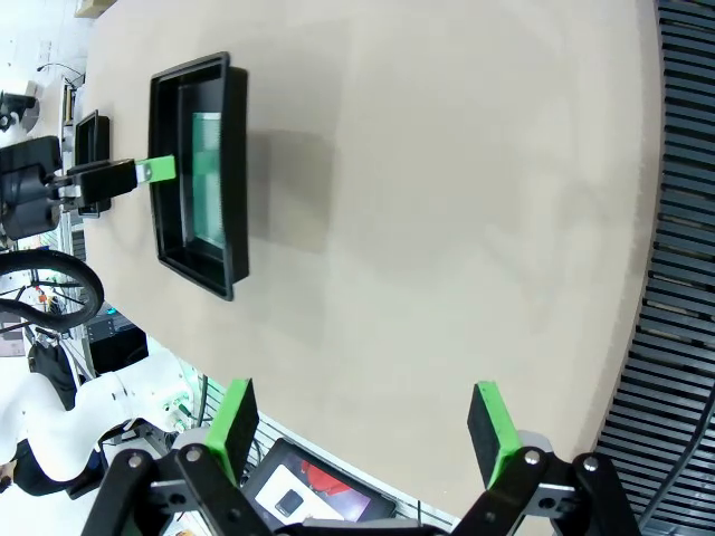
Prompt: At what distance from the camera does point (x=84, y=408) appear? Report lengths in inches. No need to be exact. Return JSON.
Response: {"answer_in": 25}

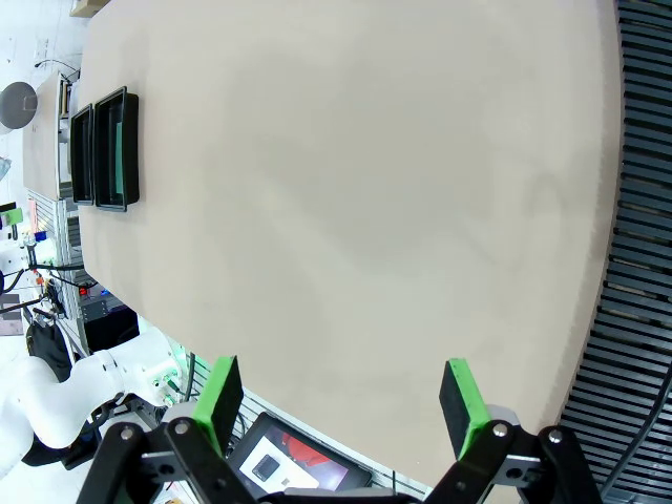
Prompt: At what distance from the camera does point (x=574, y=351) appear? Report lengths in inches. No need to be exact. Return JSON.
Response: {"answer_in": 9}

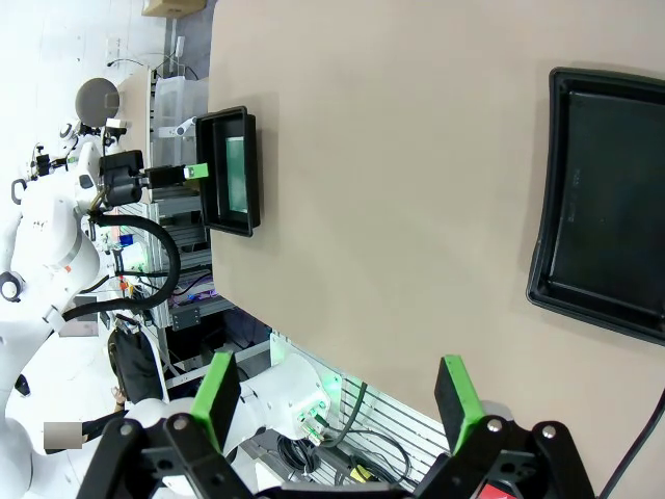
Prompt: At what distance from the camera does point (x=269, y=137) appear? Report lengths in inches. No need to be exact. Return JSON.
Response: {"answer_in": 21}

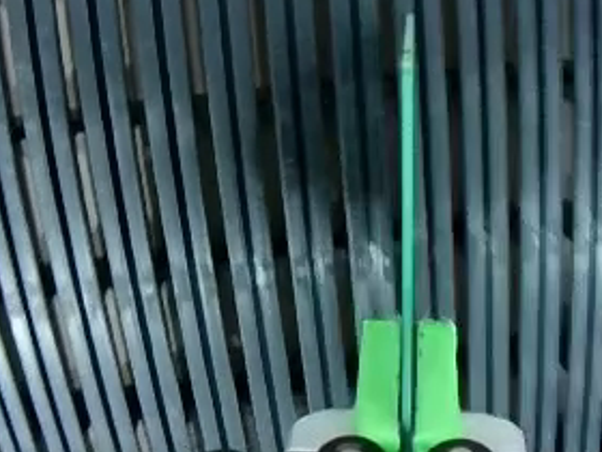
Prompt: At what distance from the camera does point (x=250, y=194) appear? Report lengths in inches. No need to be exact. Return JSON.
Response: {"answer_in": 8}

